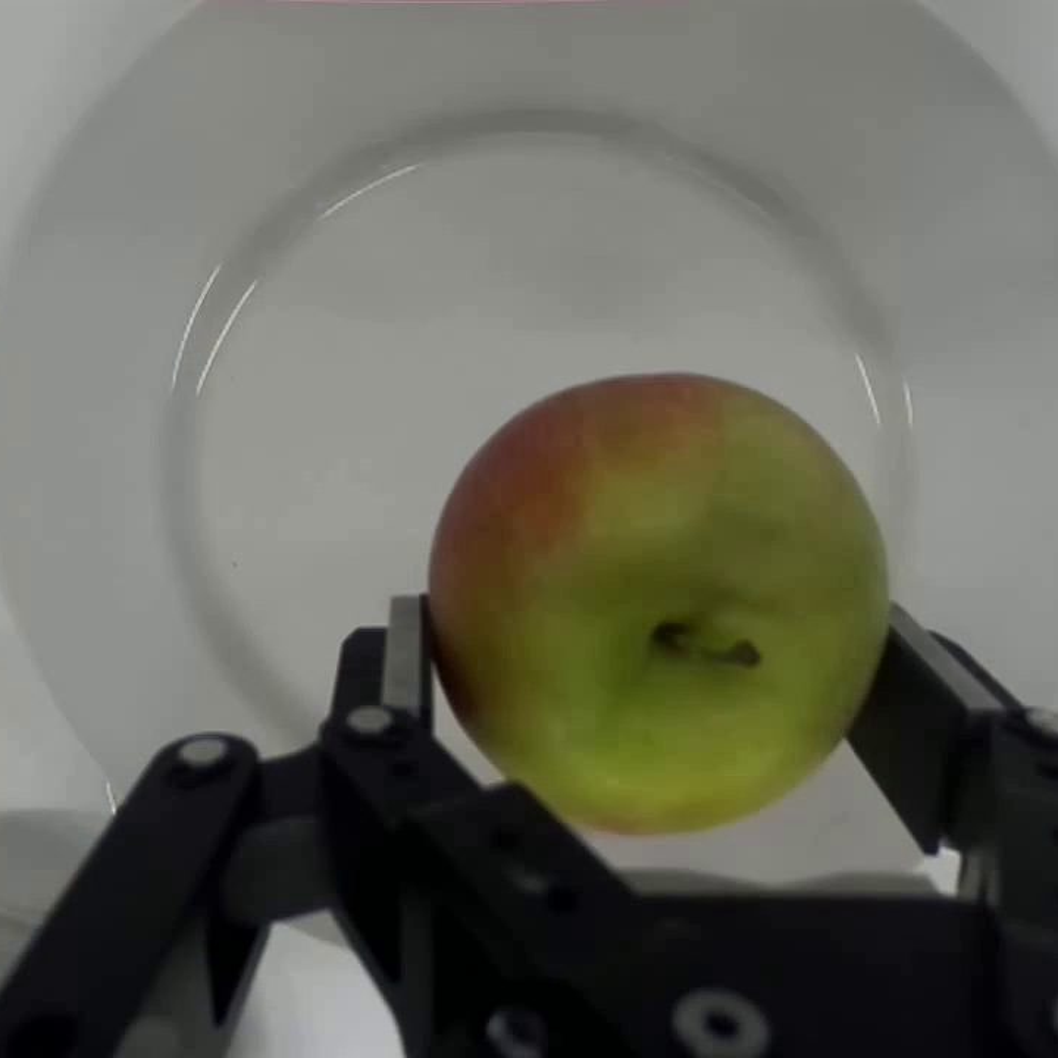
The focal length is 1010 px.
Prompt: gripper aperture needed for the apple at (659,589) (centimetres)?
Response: About 6.4 cm

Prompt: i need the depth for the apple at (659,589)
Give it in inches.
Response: About 5.2 in

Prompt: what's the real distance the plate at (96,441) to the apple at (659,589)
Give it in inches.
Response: About 6.4 in

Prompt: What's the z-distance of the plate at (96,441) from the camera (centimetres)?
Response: About 24.6 cm

